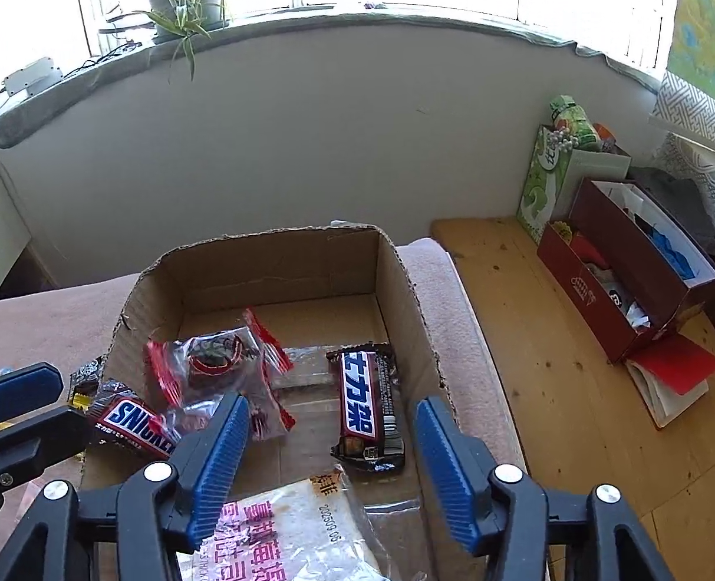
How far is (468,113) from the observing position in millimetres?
615

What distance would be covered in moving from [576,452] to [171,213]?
83.5 centimetres

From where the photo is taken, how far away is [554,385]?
49.7cm

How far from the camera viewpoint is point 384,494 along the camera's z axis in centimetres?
17.4

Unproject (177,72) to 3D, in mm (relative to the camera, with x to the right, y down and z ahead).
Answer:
(-291, -372, 475)

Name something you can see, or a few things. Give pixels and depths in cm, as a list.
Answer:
- cardboard box (404, 291): 20.7 cm

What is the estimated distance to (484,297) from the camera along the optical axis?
2.053 feet

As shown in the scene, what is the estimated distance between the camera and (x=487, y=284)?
64.8 centimetres

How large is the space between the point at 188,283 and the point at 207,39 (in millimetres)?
467

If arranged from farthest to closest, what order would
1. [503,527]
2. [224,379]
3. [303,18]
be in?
[303,18] > [224,379] > [503,527]

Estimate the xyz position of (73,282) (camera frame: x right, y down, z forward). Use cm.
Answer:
(-72.4, -3.1, 72.4)

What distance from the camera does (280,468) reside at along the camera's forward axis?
18.5cm

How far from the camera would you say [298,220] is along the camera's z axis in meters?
0.735

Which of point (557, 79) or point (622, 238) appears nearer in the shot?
point (622, 238)

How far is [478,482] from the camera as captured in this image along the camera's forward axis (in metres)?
0.072

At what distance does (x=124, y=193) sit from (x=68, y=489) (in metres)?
0.721

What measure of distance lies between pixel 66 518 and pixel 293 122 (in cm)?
64.5

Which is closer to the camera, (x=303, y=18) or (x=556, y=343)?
(x=303, y=18)
